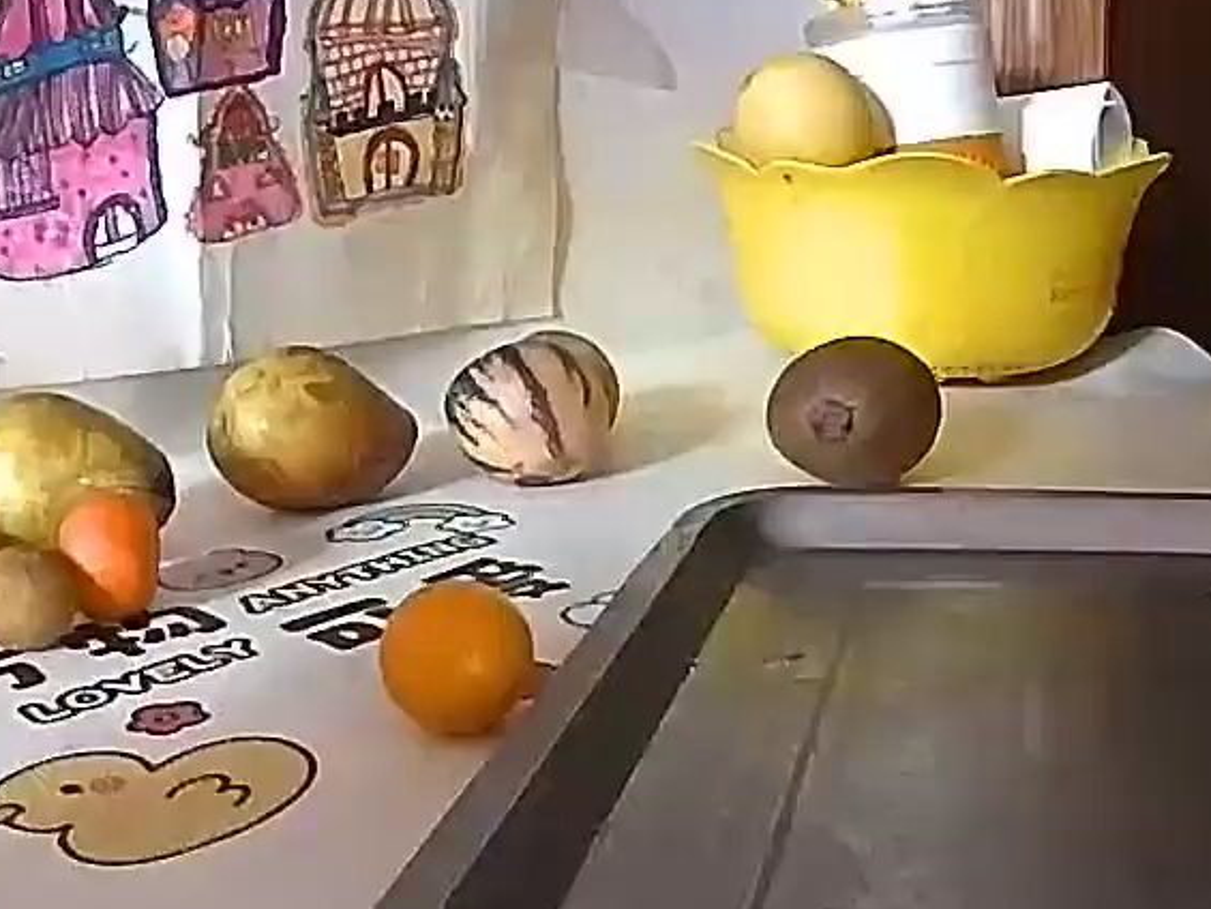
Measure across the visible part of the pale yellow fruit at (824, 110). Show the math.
Actual size ≈ 5.9 cm
Edges: (736, 110), (886, 110)
Apparent size = 886 − 736 = 150 px
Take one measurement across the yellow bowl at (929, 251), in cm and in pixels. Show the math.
Actual size ≈ 16.3 cm
Edges: (735, 260), (1123, 264)
Apparent size = √((1123 − 735)² + (264 − 260)²) = 388 px
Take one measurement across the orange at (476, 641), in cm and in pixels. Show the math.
Actual size ≈ 3.2 cm
Edges: (406, 712), (514, 604)
Apparent size = √((514 − 406)² + (712 − 604)²) = 153 px
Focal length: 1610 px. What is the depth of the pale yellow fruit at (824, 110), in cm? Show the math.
Distance from the camera = focal length × actual size ÷ apparent size = 1610 × 5.9 ÷ 150 = 63.3 cm
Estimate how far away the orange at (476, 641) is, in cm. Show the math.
Distance from the camera = focal length × actual size ÷ apparent size = 1610 × 3.2 ÷ 153 = 33.7 cm
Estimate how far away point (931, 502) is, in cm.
46.2
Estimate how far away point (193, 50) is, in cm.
52.6
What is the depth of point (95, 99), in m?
0.509
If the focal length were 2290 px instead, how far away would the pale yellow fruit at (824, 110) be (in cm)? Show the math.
Distance from the camera = focal length × actual size ÷ apparent size = 2290 × 5.9 ÷ 150 = 90.1 cm
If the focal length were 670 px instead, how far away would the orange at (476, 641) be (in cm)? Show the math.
Distance from the camera = focal length × actual size ÷ apparent size = 670 × 3.2 ÷ 153 = 14.0 cm
